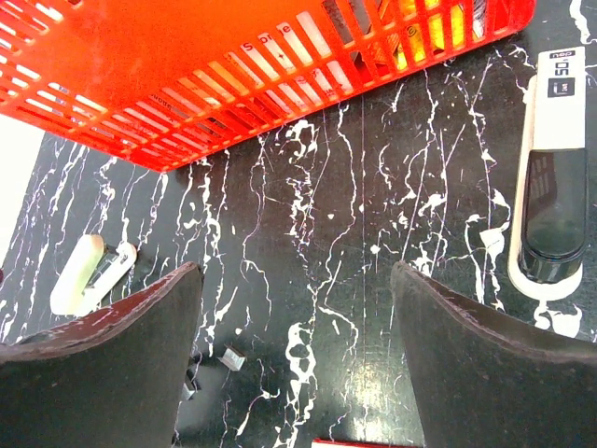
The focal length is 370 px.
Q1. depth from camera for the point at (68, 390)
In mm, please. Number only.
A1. 63

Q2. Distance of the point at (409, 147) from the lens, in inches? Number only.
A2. 11.4

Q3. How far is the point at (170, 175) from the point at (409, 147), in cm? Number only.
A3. 27.6

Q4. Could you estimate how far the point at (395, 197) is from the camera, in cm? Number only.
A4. 28.1

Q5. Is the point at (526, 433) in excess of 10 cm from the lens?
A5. no

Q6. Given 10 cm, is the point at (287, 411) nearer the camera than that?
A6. no

